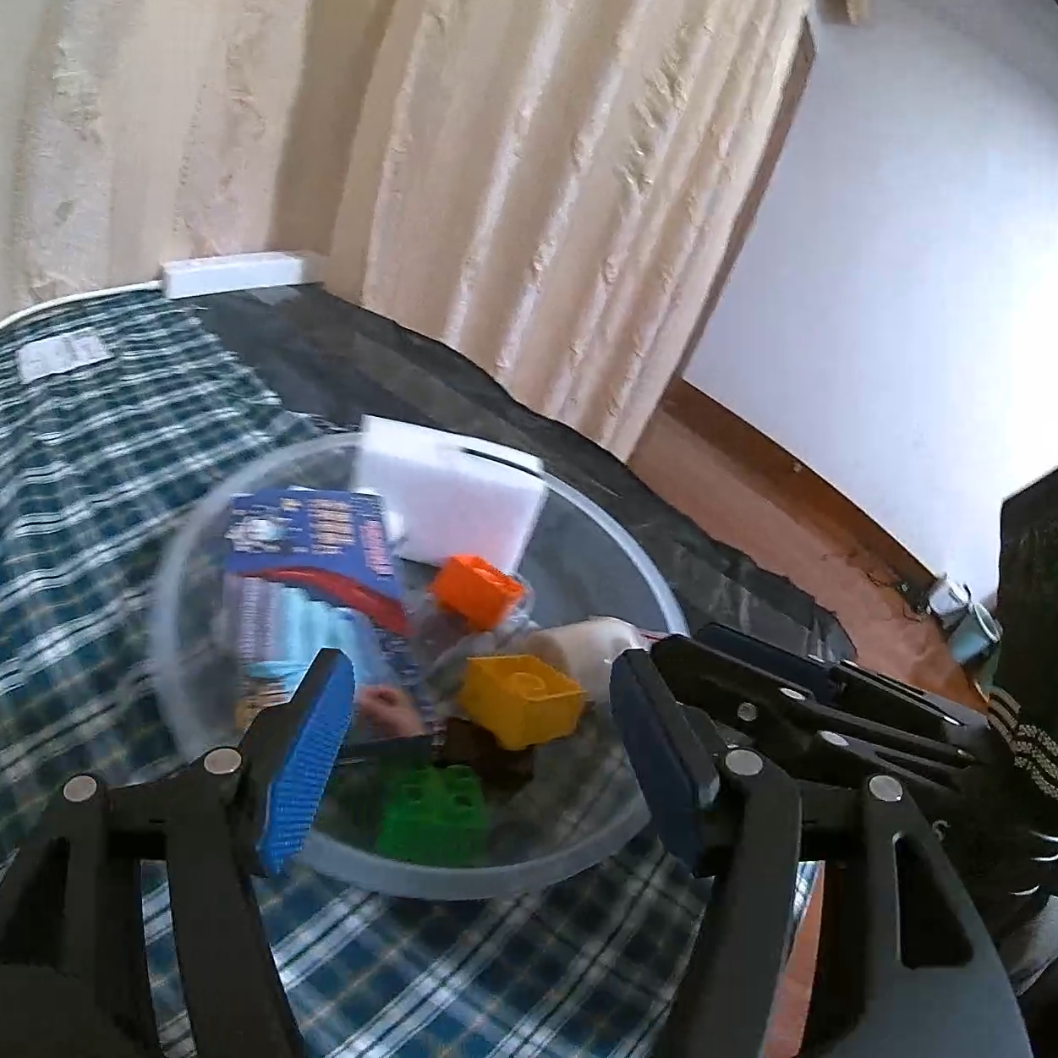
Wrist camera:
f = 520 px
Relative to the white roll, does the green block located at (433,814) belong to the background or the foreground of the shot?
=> The foreground
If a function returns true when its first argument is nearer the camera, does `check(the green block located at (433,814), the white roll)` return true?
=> Yes
